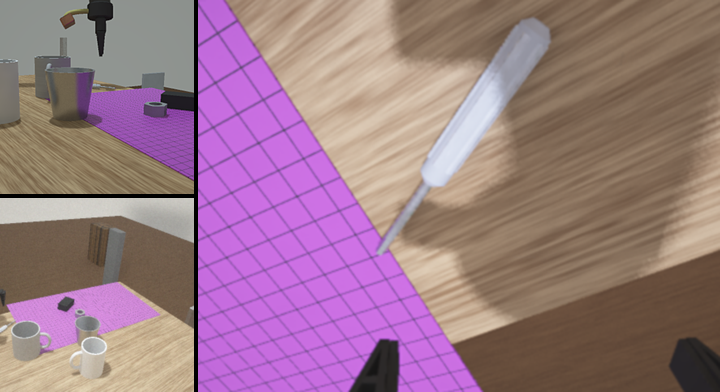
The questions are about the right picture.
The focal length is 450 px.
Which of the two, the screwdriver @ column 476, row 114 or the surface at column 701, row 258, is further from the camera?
The surface at column 701, row 258.
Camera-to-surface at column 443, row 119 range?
180 mm.
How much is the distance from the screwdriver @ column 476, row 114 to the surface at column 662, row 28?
70 mm.
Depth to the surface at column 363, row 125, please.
185 mm.
